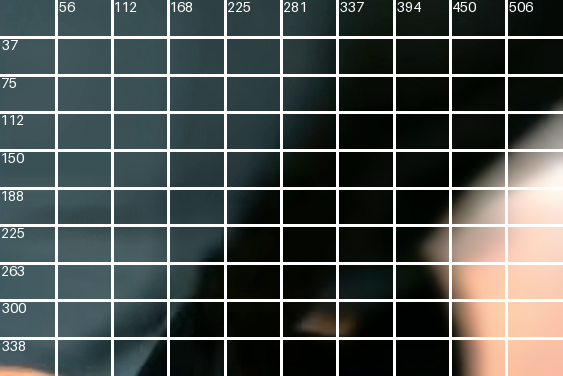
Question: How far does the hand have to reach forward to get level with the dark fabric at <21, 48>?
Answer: The dark fabric at <21, 48>: 68mm.

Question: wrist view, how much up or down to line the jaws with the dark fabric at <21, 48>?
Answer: It's 30mm up.

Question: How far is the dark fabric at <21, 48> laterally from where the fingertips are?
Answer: Roughly 52mm to the left for the dark fabric at <21, 48>.

